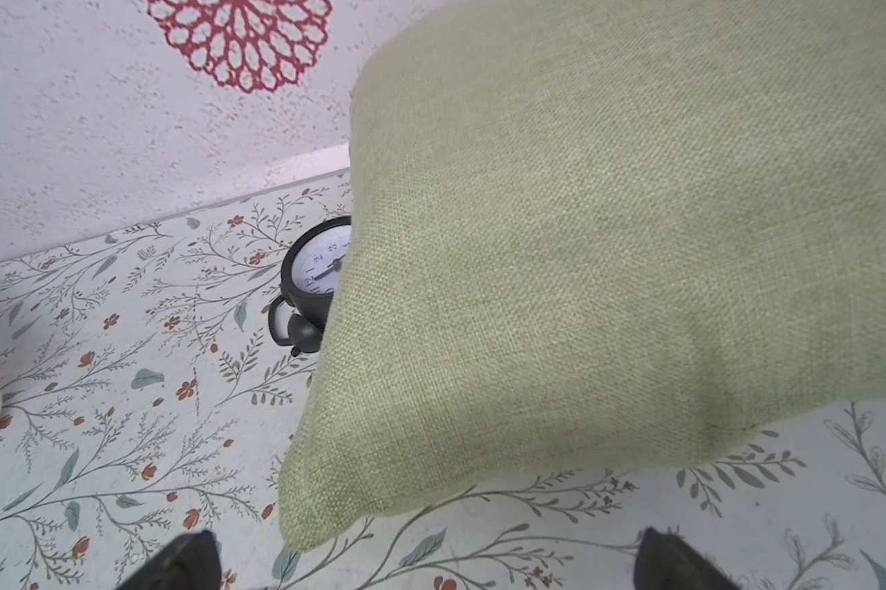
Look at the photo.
Q1. If this photo were cut into a left photo and a right photo, which one, left or right, would the green pillow at 718,163 mostly be missing from?
Options: left | right
A1. left

Q2. Pushed sideways the long way to the frame's border, which border does the green pillow at 718,163 hit, right or left?
Options: left | right
A2. left

